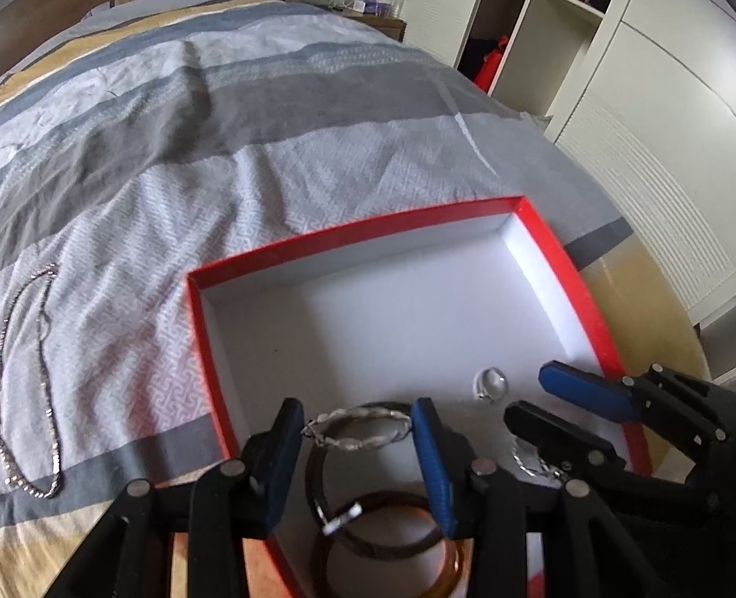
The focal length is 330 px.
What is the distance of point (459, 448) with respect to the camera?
86mm

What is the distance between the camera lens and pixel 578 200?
0.271m

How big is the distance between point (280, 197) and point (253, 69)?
277mm

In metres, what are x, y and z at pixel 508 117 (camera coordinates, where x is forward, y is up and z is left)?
(0.342, 0.235, -0.180)

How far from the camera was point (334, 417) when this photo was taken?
5.73 inches

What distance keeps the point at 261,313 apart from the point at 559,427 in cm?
15.1

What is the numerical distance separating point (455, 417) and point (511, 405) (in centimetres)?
3.6

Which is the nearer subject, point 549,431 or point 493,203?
point 549,431

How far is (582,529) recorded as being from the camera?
4.7cm

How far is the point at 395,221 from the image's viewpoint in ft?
0.539

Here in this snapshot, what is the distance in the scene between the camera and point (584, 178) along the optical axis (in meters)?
0.309

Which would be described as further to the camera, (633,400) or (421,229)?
(421,229)

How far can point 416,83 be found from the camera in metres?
0.334

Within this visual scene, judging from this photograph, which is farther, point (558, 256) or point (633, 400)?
point (558, 256)

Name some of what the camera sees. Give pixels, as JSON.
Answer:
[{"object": "twisted silver bracelet", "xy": [363, 434]}]

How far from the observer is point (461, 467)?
0.253 feet

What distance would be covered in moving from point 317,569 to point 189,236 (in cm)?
19.3

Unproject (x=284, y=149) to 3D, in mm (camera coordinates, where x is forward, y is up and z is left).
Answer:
(230, 118, 64)
